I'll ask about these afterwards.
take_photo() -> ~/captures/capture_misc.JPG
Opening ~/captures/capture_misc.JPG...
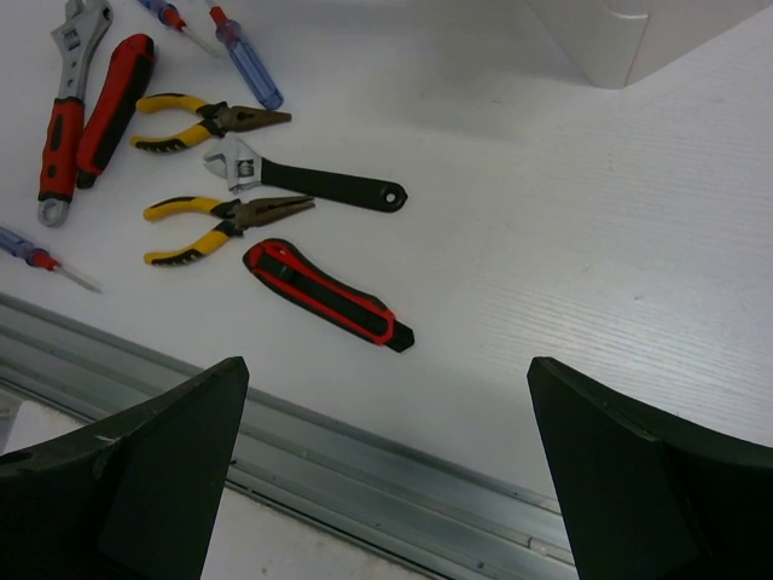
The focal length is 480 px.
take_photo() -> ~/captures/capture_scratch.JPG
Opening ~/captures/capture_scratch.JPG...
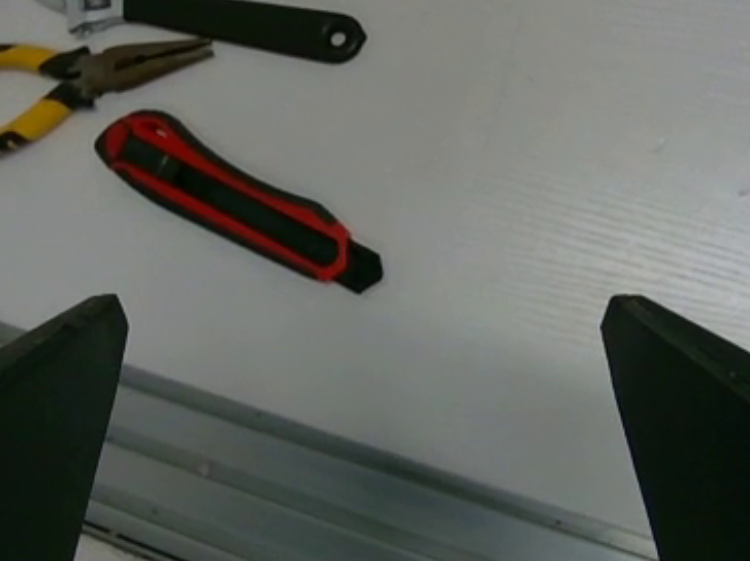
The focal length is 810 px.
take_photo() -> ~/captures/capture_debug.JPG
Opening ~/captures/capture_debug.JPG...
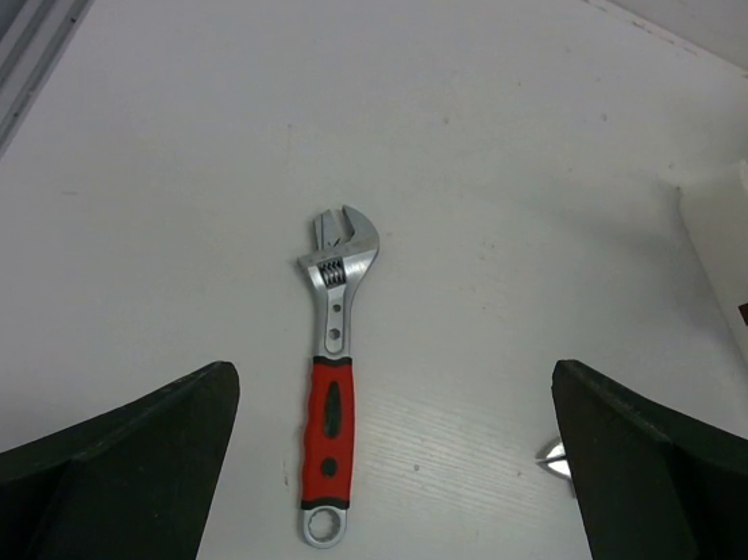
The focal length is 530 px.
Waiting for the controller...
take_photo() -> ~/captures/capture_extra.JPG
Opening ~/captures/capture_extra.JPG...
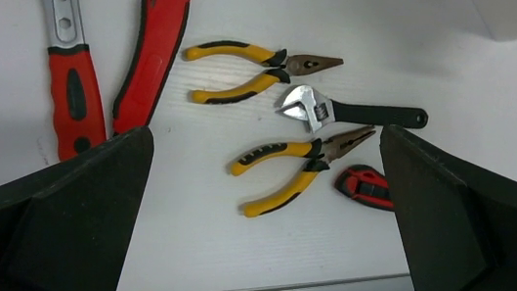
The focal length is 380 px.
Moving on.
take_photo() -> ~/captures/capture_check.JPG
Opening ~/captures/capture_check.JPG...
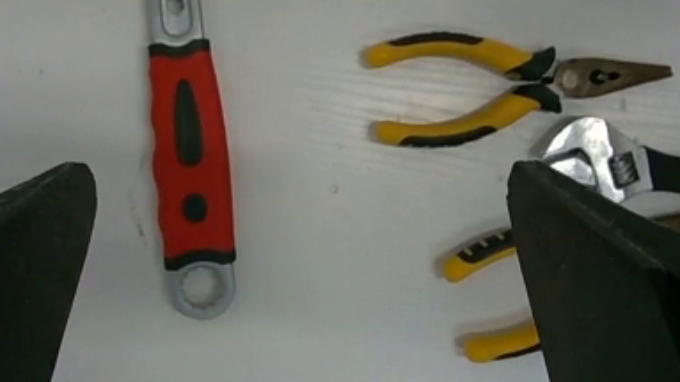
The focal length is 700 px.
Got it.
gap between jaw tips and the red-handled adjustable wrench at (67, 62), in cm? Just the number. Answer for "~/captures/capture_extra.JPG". 21.7
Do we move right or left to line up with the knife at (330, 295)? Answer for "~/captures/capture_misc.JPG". left
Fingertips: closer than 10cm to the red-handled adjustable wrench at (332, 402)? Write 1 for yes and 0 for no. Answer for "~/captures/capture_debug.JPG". 0
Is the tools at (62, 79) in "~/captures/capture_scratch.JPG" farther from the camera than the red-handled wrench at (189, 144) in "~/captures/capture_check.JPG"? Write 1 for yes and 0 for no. 1
